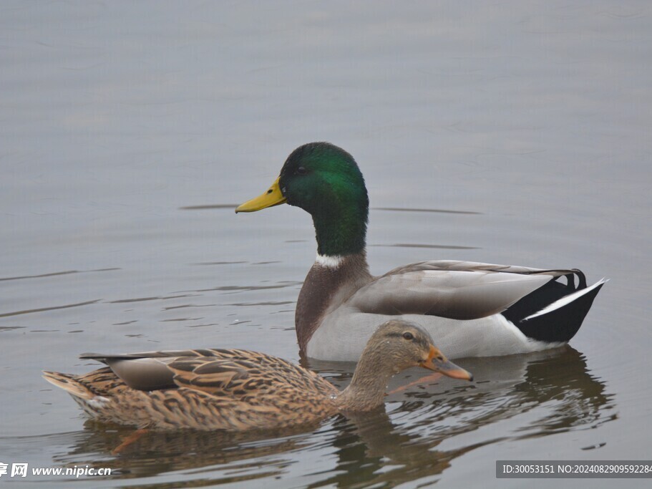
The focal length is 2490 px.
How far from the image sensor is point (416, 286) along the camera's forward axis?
736 inches

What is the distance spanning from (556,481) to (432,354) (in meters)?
2.15

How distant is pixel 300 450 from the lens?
15047 millimetres

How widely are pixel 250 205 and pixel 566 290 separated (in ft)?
9.56

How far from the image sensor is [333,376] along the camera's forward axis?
18.3 meters

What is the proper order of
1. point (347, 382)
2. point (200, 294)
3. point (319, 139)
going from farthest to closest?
point (319, 139) → point (200, 294) → point (347, 382)

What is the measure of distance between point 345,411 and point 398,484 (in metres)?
2.22

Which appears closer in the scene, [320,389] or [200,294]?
[320,389]

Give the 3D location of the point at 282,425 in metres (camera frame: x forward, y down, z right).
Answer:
(15.71, 1.14, -0.28)

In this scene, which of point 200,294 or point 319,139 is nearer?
point 200,294

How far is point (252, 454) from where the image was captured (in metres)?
14.9

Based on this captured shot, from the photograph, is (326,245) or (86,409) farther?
(326,245)

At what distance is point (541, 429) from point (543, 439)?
37cm

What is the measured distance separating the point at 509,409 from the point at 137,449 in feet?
8.39

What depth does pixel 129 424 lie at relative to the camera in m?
15.9

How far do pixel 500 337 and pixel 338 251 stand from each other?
6.12 ft

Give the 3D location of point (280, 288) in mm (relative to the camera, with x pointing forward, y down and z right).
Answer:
(21859, 389, -396)

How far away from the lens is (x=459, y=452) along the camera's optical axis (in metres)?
14.7

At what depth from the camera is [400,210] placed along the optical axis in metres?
24.8

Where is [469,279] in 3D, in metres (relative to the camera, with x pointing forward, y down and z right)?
(18.86, 0.27, 1.09)

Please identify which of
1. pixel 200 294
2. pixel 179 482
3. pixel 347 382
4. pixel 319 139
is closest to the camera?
pixel 179 482

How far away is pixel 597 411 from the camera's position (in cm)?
1605

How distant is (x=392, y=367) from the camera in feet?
53.6
